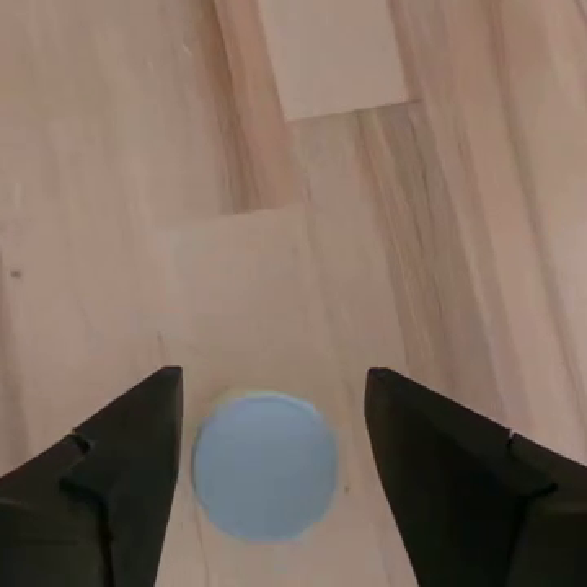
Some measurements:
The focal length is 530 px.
Report the depth value at the round white cap.
Answer: I'd say 3.7 in.
Could you tell me the width of the round white cap?
Answer: I'd estimate 1.0 in.
